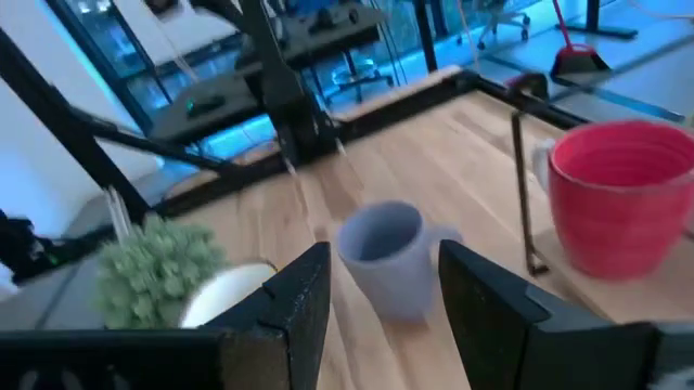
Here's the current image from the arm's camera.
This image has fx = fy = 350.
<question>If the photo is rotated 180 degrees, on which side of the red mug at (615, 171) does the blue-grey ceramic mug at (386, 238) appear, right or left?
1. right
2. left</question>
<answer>1</answer>
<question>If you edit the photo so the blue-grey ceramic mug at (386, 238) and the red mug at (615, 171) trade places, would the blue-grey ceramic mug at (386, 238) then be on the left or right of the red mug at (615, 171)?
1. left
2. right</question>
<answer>2</answer>
